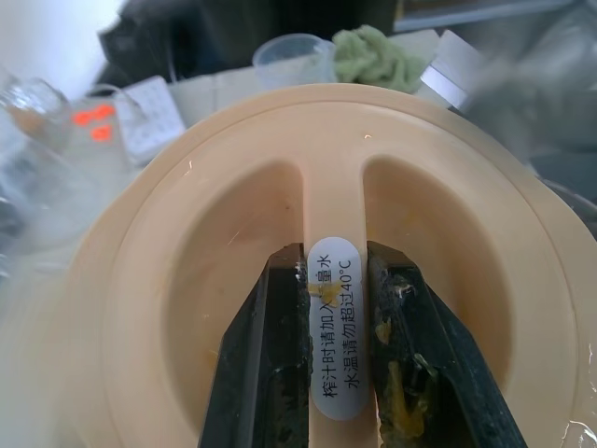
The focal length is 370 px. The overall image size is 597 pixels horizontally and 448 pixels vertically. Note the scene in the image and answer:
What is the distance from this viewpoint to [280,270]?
83mm

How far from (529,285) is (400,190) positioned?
43 millimetres

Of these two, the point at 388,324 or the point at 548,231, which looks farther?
the point at 548,231

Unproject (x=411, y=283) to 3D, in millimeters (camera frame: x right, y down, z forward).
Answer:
(23, 11, 74)

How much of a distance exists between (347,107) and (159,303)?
0.080 meters

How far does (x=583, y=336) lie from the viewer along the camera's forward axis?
0.087 m

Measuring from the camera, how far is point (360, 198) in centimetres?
10.2

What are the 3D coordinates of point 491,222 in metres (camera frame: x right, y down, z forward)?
(0.055, -0.001, 0.103)

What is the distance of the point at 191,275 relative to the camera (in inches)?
4.03

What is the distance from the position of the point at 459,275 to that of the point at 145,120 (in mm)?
533

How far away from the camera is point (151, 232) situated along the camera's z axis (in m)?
0.103

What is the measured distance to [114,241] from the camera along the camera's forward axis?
105 millimetres

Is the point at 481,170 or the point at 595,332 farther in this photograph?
the point at 481,170

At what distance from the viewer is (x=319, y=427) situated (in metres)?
0.076

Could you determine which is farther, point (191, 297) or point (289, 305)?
point (191, 297)

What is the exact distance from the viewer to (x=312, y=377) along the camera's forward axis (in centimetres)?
7.5

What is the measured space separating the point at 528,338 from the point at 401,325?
0.047 metres

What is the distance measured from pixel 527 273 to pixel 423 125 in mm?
51

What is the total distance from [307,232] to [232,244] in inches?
1.14

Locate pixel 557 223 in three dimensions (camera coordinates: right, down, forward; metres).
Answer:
(0.071, -0.001, 0.100)

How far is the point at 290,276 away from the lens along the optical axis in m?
0.080
